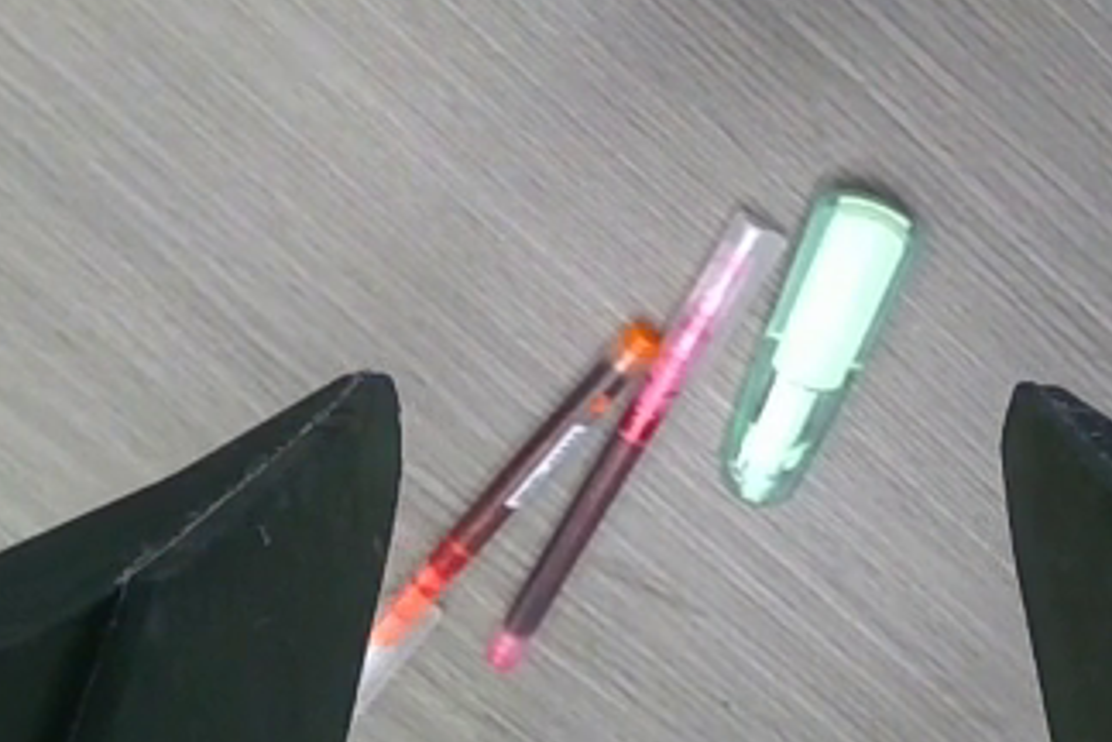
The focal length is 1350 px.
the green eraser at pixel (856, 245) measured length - 8.6 cm
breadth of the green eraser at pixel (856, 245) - 2.5 cm
